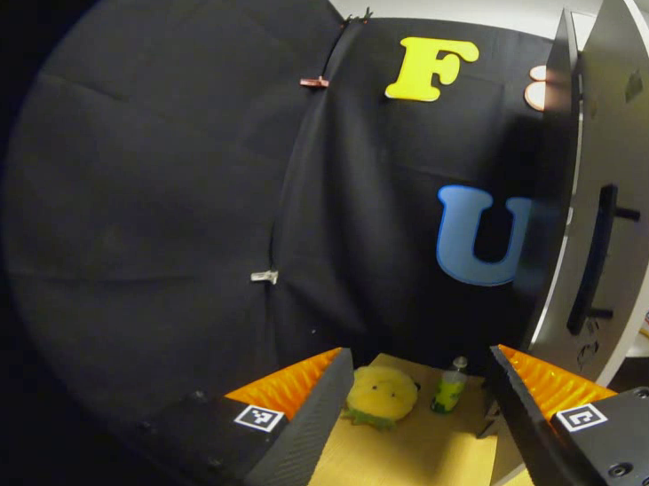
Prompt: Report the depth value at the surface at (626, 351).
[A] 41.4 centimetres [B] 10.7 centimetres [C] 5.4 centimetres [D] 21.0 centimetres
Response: [B]

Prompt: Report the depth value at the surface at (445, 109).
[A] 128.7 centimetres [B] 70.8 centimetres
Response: [B]

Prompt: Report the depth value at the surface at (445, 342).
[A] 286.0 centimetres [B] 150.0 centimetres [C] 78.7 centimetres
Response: [C]

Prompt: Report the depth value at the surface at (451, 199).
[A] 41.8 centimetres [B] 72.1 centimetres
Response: [B]

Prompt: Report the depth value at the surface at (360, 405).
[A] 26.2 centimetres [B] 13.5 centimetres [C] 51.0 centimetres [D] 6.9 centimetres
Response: [C]

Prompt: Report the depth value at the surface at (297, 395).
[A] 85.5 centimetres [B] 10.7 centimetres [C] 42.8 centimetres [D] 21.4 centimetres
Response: [B]

